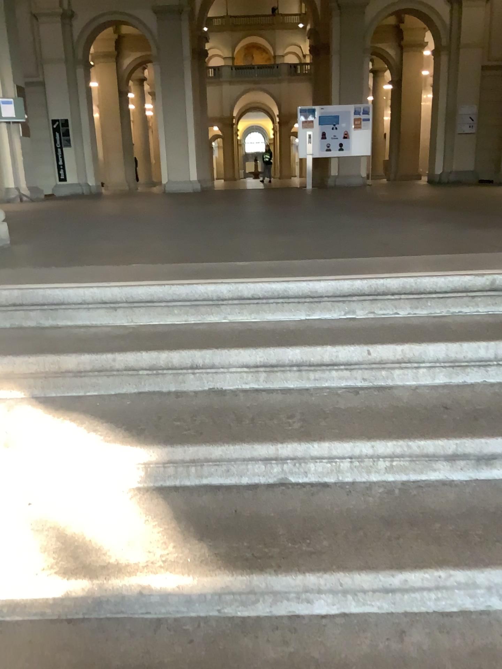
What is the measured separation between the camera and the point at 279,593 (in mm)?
1219

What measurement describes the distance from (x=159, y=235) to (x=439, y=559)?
8.21 feet

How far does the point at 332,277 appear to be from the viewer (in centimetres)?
197

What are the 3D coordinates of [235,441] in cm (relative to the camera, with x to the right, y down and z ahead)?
(-4, 30, 144)

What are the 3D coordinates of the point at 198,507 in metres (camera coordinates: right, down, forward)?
(-0.13, 0.45, 1.39)

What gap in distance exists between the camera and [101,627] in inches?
47.8

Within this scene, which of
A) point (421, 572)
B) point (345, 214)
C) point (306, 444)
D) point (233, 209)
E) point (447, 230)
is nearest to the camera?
point (421, 572)

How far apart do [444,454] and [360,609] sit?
1.43 feet

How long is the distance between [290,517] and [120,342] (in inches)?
30.2

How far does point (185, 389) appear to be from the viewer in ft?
5.63

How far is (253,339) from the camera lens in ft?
5.81

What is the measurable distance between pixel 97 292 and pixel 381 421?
1.05 metres

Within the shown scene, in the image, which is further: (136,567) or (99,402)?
(99,402)

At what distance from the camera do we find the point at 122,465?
150cm

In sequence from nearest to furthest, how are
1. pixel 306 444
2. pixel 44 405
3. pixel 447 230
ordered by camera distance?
pixel 306 444
pixel 44 405
pixel 447 230

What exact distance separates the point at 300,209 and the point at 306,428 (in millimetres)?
3214

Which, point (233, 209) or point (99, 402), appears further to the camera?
point (233, 209)

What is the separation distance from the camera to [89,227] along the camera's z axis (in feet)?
12.4

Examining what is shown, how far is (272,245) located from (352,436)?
149 centimetres

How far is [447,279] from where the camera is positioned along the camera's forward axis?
76.4 inches

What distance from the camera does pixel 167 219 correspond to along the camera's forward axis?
13.3ft

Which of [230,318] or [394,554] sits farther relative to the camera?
[230,318]

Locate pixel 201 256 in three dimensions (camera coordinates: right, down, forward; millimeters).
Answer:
(-218, -319, 2504)
